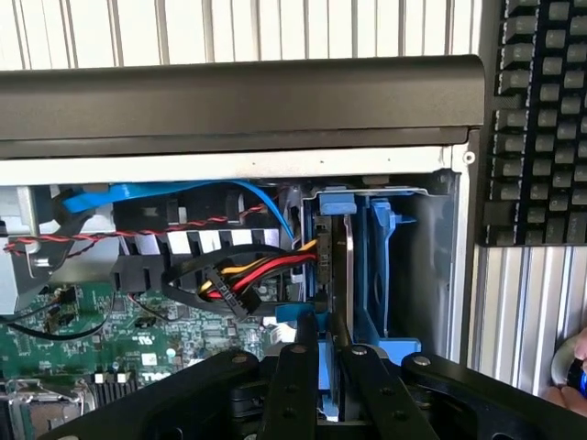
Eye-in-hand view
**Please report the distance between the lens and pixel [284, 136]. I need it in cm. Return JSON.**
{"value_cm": 14.9}

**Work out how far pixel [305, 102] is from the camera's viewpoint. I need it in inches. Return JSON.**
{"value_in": 5.8}

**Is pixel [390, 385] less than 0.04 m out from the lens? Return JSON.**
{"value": false}

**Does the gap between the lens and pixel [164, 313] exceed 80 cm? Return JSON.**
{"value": false}

